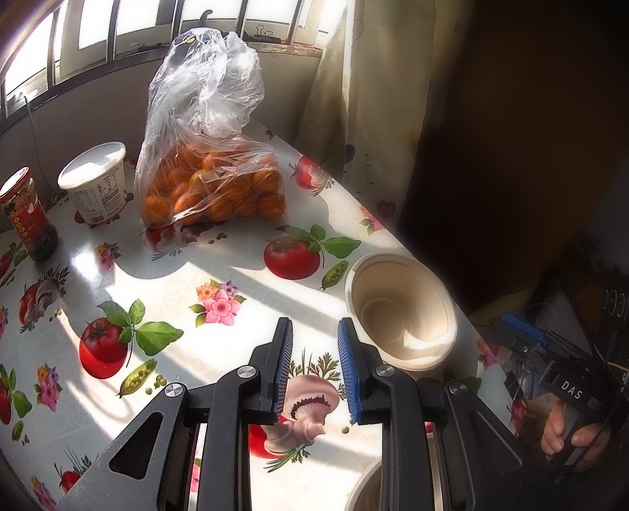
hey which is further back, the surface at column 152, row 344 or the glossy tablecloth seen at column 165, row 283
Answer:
the glossy tablecloth seen at column 165, row 283
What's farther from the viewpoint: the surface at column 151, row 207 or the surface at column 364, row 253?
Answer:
the surface at column 364, row 253
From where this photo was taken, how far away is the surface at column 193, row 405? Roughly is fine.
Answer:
6 cm
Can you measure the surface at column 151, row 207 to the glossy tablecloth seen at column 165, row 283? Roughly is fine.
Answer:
10 cm
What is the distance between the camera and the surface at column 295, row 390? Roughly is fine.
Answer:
20 cm
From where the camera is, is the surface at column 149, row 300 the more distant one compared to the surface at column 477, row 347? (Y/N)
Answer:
N
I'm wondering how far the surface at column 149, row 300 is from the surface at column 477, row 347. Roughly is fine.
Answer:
41 cm
